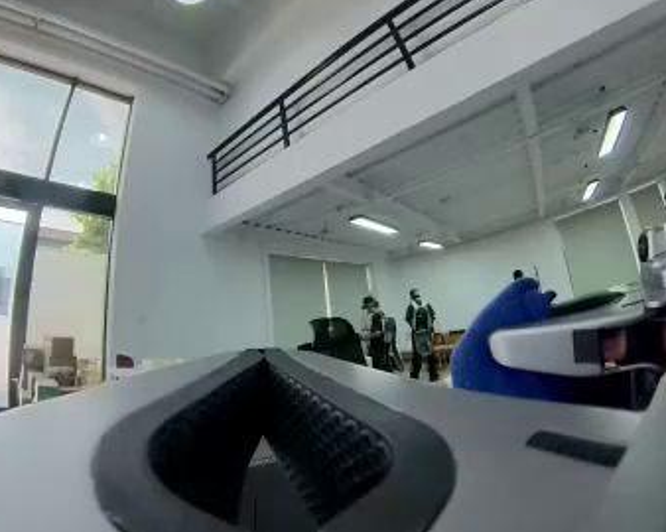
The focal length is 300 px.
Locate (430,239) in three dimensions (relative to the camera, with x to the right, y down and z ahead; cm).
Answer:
(217.2, -54.4, 674.4)

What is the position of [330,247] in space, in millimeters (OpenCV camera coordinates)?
(-55, -385, 6335)

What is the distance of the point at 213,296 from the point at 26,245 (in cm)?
250.2

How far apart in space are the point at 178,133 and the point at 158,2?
2193mm

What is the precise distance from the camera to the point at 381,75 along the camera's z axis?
2.504 metres

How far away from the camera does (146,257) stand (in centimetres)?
325.2

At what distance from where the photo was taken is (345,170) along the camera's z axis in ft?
8.913

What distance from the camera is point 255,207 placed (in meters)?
3.277

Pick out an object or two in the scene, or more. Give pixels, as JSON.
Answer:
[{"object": "cloth", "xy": [479, 345]}]

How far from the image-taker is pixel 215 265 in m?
4.059

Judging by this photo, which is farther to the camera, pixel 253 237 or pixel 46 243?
pixel 253 237

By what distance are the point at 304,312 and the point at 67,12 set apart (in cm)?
630.4

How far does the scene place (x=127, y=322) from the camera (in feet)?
9.745

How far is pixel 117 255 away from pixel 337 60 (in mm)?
3446

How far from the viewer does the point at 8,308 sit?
2095 millimetres

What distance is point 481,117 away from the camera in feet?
8.494

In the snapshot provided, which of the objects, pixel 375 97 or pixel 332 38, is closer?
pixel 375 97
